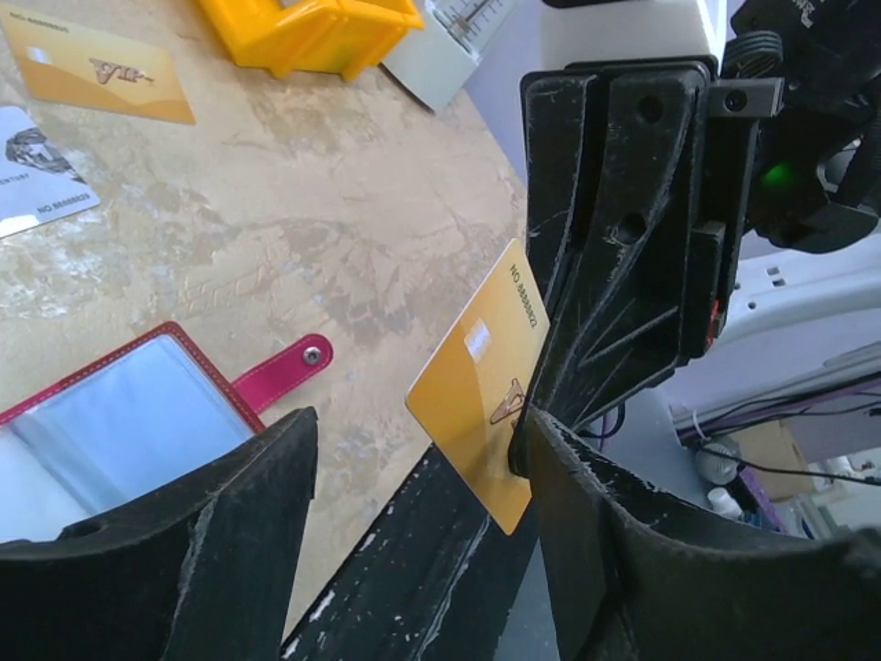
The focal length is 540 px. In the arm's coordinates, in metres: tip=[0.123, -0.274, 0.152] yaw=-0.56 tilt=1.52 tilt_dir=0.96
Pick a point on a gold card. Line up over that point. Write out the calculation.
Gold card: at (482, 379)
Where the gripper would land: (419, 423)
Gap right in the picture ≈ 0.003 m
Gap up in the picture ≈ 0.005 m
Picture right, in the arm's axes = (cos(yaw), sin(yaw)) = (cos(-0.56), sin(-0.56)) = (0.847, -0.531)
Picture up, in the arm's axes = (-sin(yaw), cos(yaw)) = (0.531, 0.847)
Move = gap right × picture right + gap up × picture up = 0.003 × (0.847, -0.531) + 0.005 × (0.531, 0.847) = (0.005, 0.003) m
New position = tip + move = (0.123, -0.274) + (0.005, 0.003) = (0.128, -0.271) m
Distance to move = √(0.005² + 0.003²) = 0.006 m
Already lined up (within 0.02 m)? 0.006 < 0.02, so yes
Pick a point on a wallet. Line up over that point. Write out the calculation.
Wallet: at (123, 427)
Where the gripper would land: (419, 423)
Gap right in the picture ≈ -0.042 m
Gap up in the picture ≈ 0.031 m
Picture right, in the arm's axes = (cos(yaw), sin(yaw)) = (cos(-0.56), sin(-0.56)) = (0.847, -0.531)
Picture up, in the arm's axes = (-sin(yaw), cos(yaw)) = (0.531, 0.847)
Move = gap right × picture right + gap up × picture up = -0.042 × (0.847, -0.531) + 0.031 × (0.531, 0.847) = (-0.019, 0.049) m
New position = tip + move = (0.123, -0.274) + (-0.019, 0.049) = (0.104, -0.225) m
Distance to move = √((-0.019)² + 0.049²) = 0.053 m
Already lined up (within 0.02 m)? 0.053 ≥ 0.02, so no
